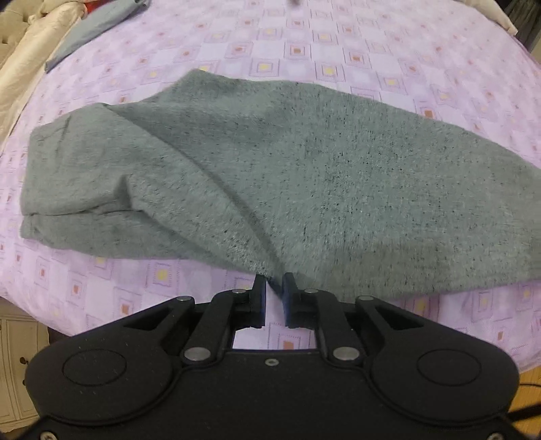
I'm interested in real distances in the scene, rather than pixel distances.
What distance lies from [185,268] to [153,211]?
57 millimetres

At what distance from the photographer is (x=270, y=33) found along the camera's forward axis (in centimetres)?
29.9

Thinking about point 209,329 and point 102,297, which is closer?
point 209,329

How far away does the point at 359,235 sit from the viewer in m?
0.19

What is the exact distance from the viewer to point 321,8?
0.32 m

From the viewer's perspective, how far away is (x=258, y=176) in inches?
8.33

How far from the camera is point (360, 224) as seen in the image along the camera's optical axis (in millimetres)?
192

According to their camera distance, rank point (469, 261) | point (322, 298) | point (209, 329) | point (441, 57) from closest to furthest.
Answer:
point (209, 329) < point (322, 298) < point (469, 261) < point (441, 57)

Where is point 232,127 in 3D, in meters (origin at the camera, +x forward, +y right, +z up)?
(0.225, -0.038, 0.089)

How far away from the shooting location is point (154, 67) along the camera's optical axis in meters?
0.30

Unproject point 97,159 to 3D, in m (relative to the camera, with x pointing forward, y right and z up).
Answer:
(0.206, -0.179, 0.063)

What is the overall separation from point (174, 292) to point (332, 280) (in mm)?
133

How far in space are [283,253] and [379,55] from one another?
30.8 cm

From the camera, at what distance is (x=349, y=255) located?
0.606 ft

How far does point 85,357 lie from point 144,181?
0.17m

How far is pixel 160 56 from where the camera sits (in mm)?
304

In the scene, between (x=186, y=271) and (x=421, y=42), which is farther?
(x=421, y=42)

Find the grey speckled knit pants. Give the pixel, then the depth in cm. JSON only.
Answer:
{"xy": [304, 176], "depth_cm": 20.8}
